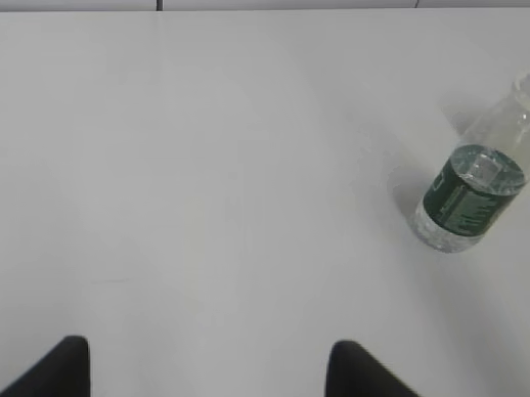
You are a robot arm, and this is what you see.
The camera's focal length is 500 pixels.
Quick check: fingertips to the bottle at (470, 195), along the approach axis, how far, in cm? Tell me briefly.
Around 27.2 cm forward.
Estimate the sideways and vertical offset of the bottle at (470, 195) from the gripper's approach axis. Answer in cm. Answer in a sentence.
You'd move 19.7 cm to the right and 3.8 cm down.
